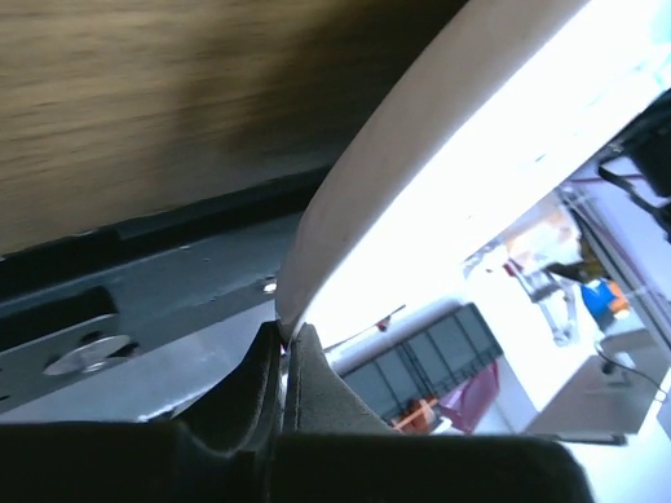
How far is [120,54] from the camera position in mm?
72

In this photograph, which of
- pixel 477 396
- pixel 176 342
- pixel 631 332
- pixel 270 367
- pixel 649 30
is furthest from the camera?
pixel 477 396

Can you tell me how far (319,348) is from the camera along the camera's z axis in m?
0.12

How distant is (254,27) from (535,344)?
3.32 m

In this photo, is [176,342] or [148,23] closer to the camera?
[148,23]

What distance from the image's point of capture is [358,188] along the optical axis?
0.10m

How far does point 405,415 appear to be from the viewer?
2.58 meters

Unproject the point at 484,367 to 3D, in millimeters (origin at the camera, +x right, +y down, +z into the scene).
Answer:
(873, 687, 2997)

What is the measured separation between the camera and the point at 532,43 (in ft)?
0.25

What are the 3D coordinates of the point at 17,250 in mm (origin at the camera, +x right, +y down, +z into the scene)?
(-69, 0, 107)

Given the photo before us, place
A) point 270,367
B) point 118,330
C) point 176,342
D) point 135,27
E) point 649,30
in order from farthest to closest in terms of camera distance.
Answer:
point 176,342
point 118,330
point 649,30
point 270,367
point 135,27

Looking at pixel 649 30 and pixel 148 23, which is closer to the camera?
pixel 148 23

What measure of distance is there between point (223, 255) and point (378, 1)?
11.4cm

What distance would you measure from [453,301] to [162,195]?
317.1 cm

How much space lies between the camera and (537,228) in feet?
3.04

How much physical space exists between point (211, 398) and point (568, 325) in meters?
1.61

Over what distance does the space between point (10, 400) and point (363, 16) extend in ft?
0.68

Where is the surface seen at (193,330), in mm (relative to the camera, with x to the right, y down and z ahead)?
(-79, 44, 276)

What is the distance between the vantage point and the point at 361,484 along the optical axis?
3.1 centimetres

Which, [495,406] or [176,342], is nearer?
[176,342]

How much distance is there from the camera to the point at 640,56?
0.586ft

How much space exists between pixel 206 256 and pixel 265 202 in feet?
0.09

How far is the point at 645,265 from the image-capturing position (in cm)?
80.3
